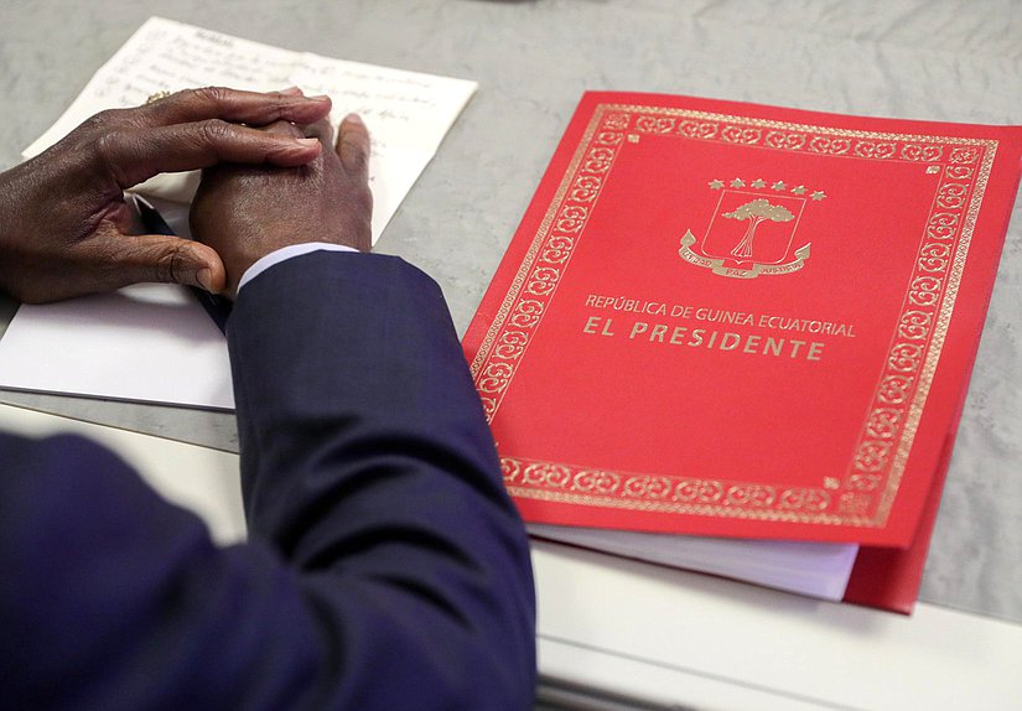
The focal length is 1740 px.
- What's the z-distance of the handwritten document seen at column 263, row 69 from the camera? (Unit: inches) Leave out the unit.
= 45.5
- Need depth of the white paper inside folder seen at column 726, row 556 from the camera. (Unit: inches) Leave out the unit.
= 32.4
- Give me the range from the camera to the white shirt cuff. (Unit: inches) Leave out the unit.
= 36.2
